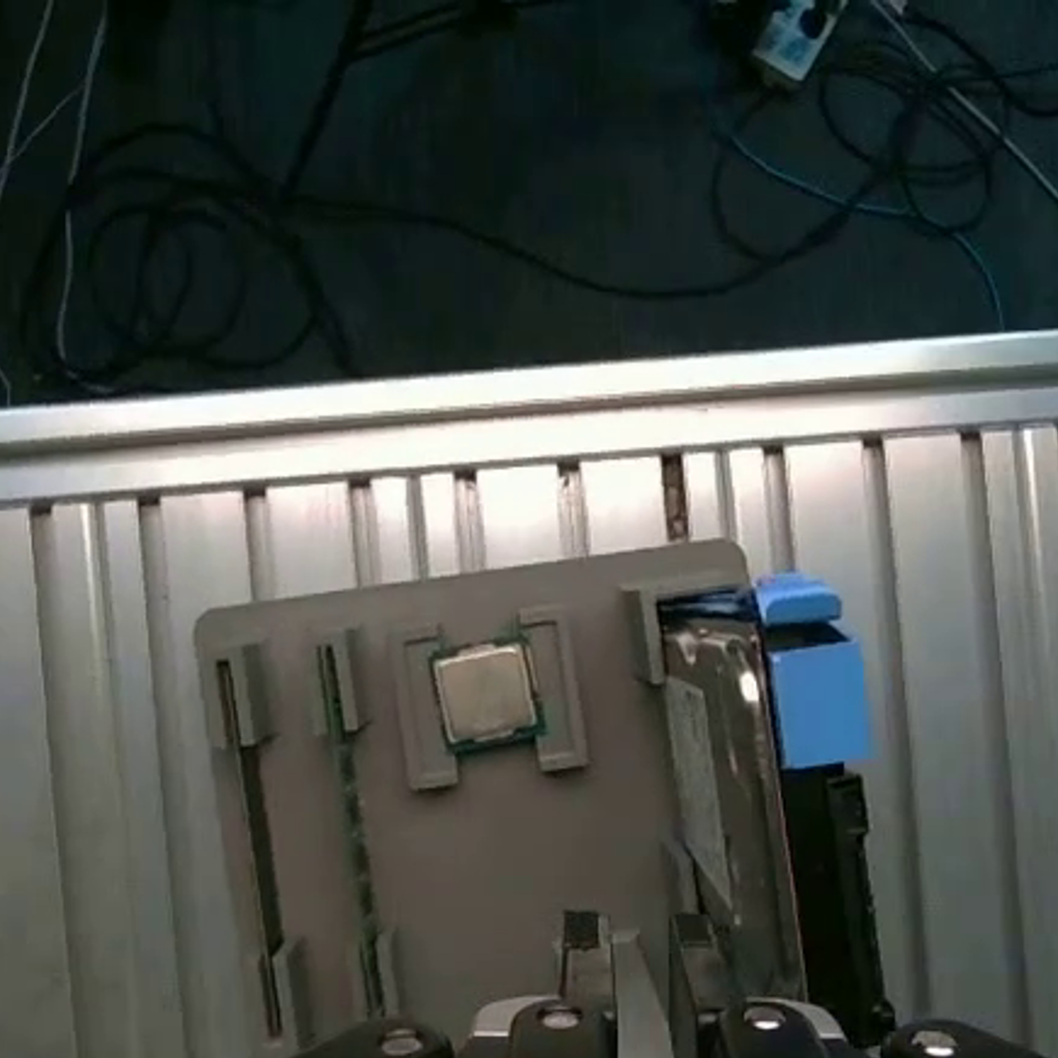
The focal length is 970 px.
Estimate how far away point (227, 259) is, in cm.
120.2
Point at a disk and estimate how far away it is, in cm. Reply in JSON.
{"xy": [723, 757], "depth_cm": 24.9}
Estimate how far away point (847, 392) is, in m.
0.381
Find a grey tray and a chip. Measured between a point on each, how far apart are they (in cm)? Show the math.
Grey tray: pixel (499, 854), depth ≈ 36.0 cm
Chip: pixel (490, 696), depth ≈ 34.9 cm
Difference in the image plane ≈ 6.0 cm
Depth difference = 36.0 - 34.9 = 1.1 cm
Straight-line distance = sqrt(difference in the image plane^2 + depth difference^2) = sqrt(6.0^2 + 1.1^2) = 6.1 cm
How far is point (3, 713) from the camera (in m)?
0.358
